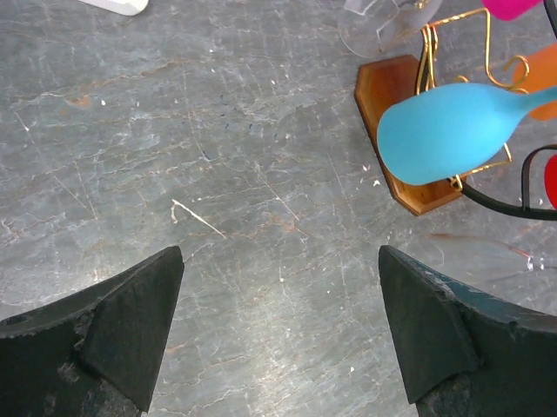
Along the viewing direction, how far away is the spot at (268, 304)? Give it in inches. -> roughly 14.9 inches
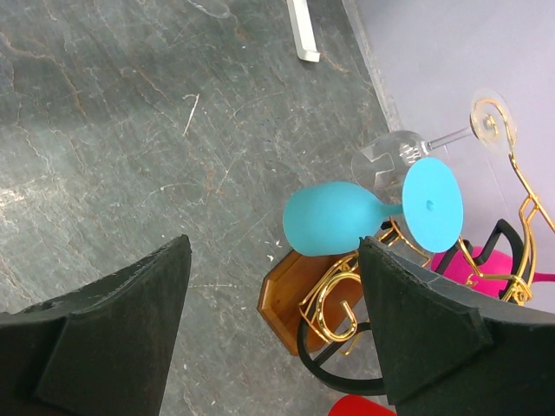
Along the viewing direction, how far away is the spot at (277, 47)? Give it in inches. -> roughly 22.2 inches
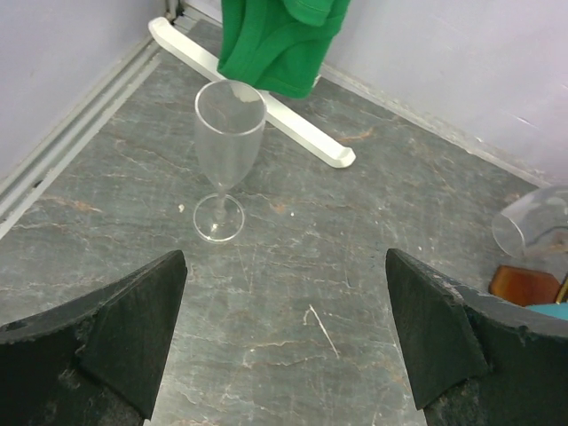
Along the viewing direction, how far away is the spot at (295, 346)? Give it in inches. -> roughly 15.7 inches
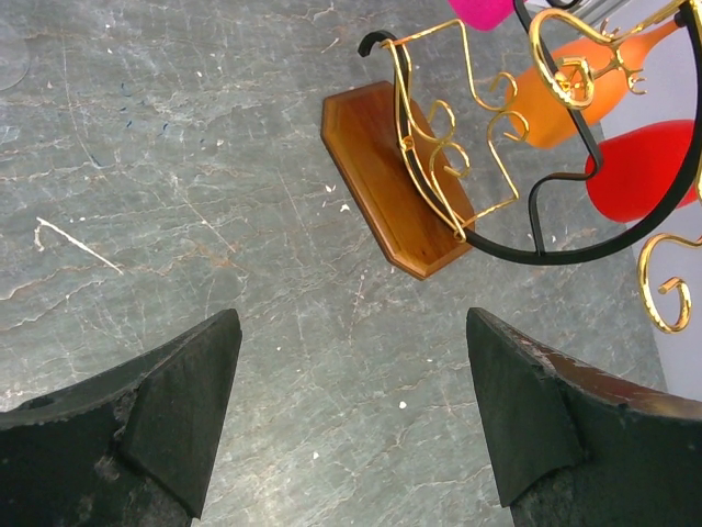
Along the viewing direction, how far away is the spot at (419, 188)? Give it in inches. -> roughly 17.8 inches
